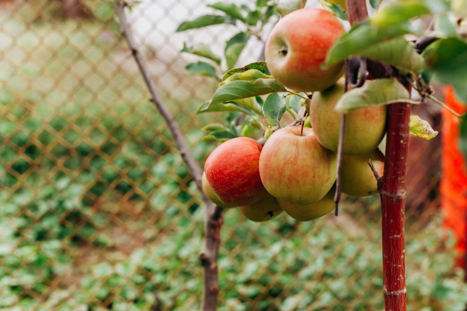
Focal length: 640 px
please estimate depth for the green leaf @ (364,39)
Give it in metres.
0.477 metres
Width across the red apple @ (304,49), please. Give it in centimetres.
7.4 centimetres
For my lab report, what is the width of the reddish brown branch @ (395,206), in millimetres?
20 millimetres
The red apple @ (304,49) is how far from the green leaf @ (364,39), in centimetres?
8.7 centimetres
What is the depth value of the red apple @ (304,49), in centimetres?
55.6 centimetres
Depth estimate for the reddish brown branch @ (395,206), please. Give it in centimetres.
59.8 centimetres
